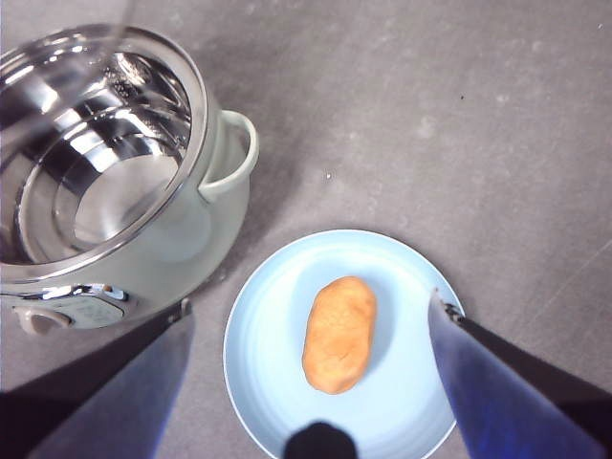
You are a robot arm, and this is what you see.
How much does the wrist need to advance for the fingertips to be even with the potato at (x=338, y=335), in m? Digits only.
0.15
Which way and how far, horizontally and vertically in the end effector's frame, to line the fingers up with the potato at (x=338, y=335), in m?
0.02 right and 0.12 down
